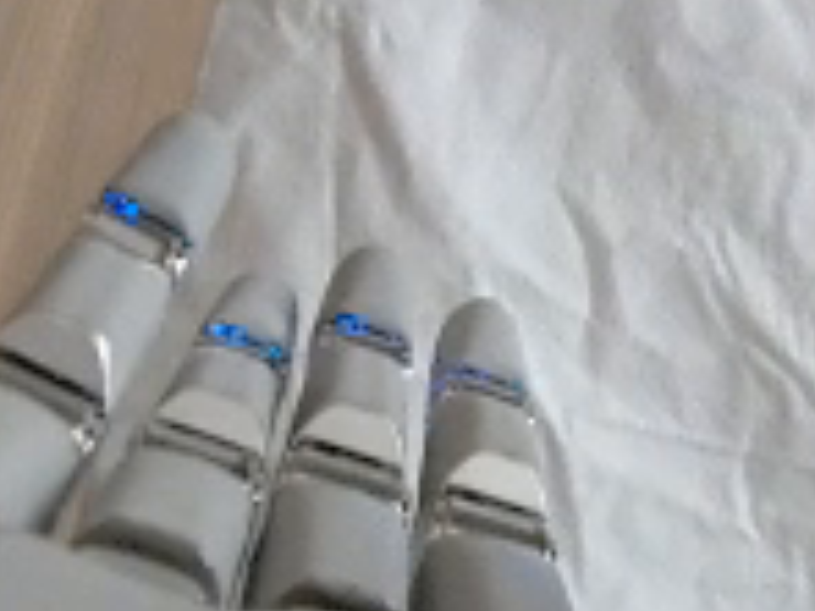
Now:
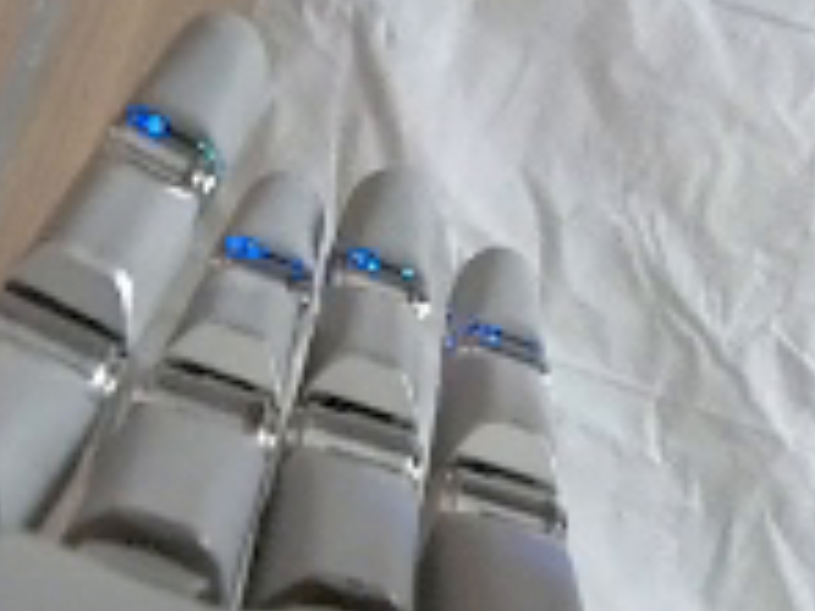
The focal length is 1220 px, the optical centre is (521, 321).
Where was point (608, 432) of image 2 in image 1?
[688, 504]
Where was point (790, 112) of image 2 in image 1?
out of view
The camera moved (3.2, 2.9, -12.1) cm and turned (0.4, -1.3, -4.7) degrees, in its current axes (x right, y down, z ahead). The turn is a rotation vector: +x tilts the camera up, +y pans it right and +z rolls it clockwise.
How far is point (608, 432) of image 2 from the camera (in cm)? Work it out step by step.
In image 1: (688, 504)
Lens distortion: small, but non-square pixels can throw off triangulation
Depth ≈ 64.5 cm
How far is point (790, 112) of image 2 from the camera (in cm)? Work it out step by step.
In image 1: out of view, so can't triangulate
Depth ≈ 66.6 cm
